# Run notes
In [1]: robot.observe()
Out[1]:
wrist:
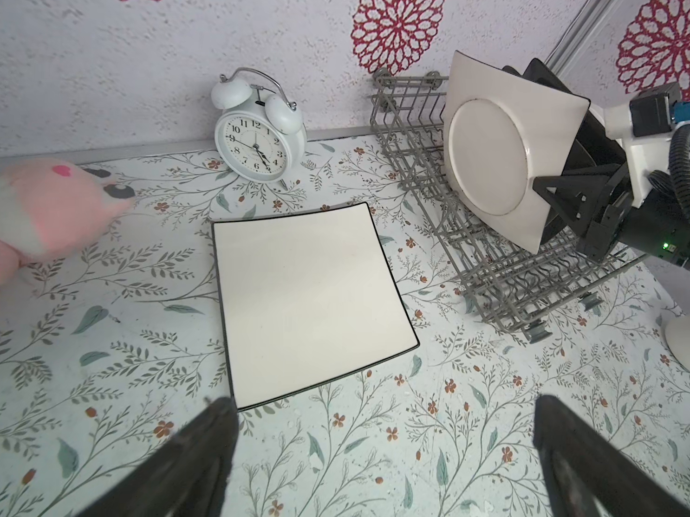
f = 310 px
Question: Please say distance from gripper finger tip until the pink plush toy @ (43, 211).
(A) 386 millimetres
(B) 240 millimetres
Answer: A

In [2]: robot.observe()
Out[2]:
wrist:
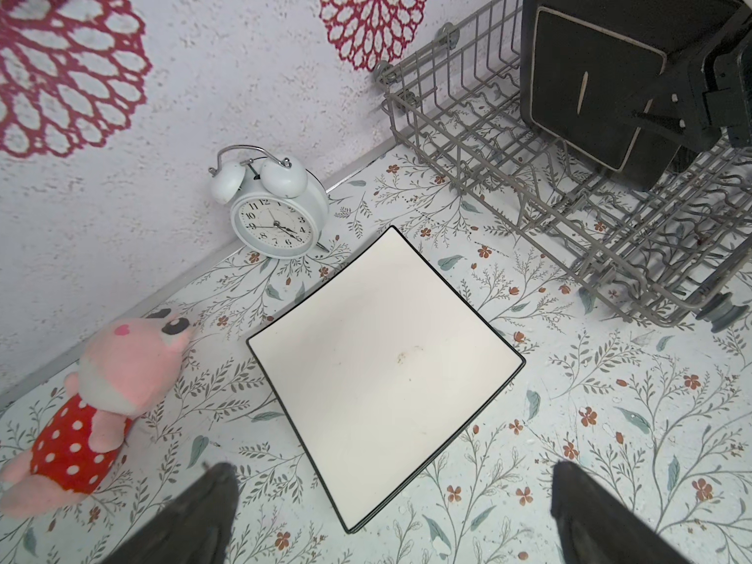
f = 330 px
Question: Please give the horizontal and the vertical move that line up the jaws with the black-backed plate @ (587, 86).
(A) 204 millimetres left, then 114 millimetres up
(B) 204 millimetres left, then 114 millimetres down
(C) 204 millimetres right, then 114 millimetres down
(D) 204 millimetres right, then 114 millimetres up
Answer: D

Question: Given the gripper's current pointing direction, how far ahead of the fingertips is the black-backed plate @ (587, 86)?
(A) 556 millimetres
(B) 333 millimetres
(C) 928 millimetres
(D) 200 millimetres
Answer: B

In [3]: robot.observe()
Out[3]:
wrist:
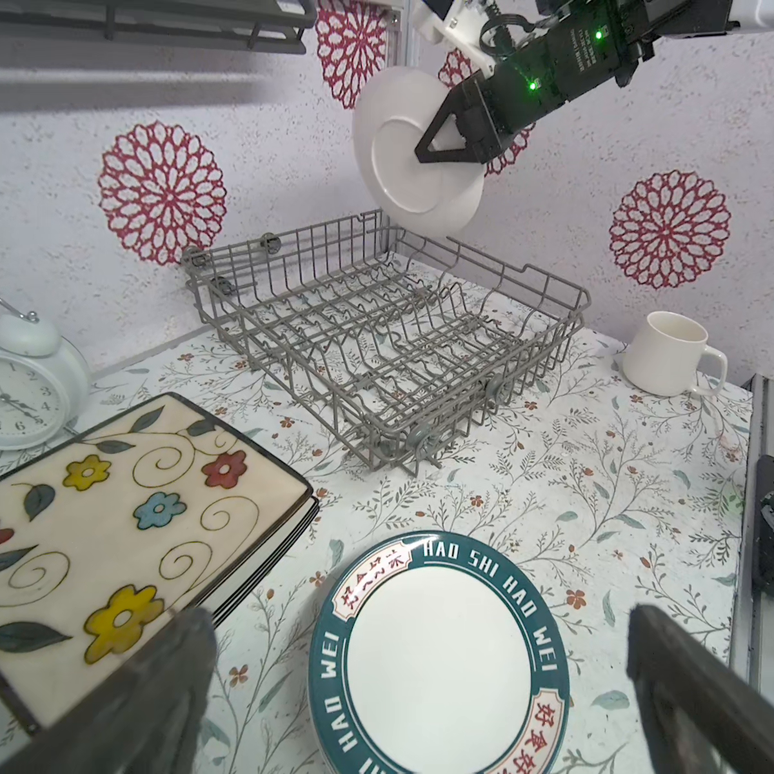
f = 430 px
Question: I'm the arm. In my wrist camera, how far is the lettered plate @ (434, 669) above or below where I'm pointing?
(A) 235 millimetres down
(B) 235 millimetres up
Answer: A

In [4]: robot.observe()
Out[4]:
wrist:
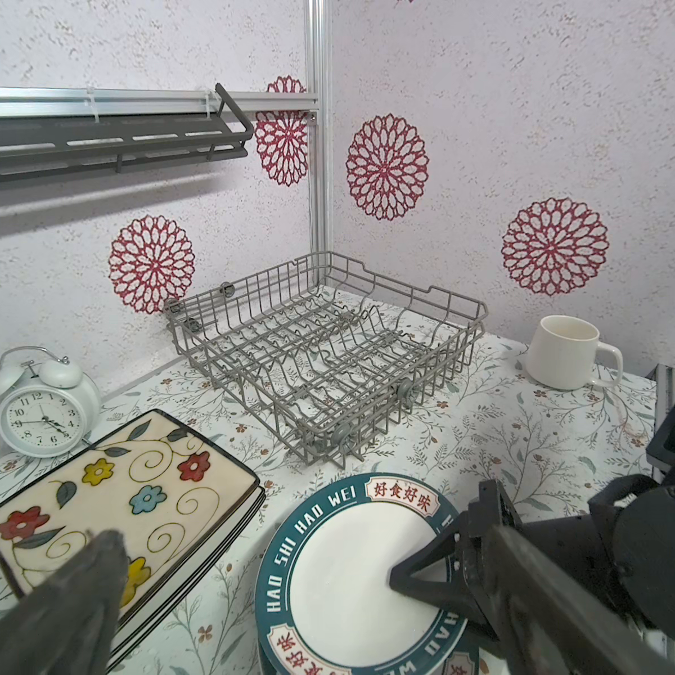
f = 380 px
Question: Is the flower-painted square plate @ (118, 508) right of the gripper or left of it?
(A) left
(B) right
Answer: A

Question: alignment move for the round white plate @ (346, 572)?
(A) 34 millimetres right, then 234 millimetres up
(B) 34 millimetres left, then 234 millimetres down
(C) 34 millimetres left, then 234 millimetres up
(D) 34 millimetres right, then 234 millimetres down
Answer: D

